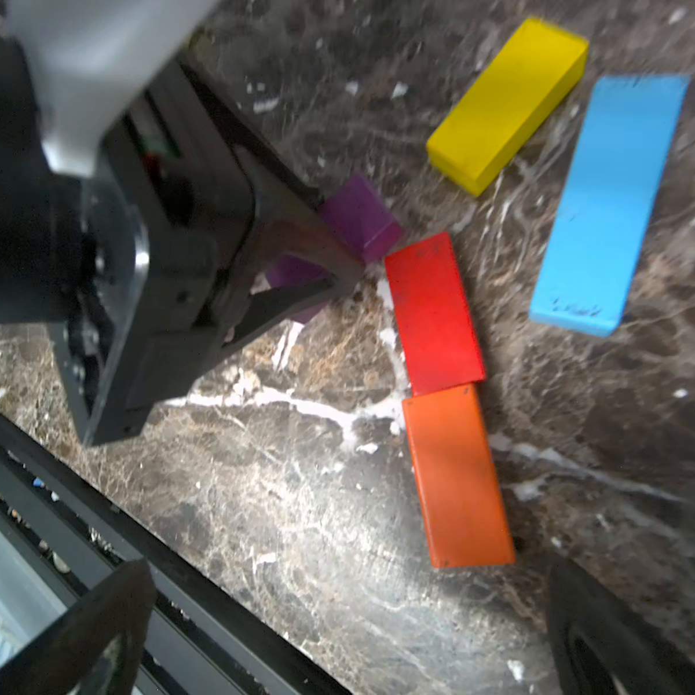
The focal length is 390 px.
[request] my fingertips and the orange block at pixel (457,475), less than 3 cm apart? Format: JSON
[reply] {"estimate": false}
